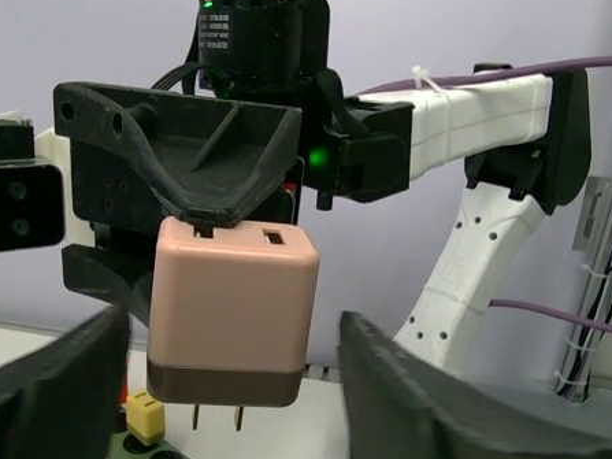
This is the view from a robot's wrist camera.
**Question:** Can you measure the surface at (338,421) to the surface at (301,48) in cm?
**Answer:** 51.0

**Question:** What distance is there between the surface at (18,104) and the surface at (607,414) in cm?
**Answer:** 95.2

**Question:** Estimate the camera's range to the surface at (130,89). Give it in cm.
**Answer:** 20.6

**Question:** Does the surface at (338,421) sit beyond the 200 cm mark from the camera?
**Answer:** No

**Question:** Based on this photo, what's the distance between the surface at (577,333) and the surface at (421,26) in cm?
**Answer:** 46.2

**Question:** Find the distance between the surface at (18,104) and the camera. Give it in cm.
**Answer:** 78.9

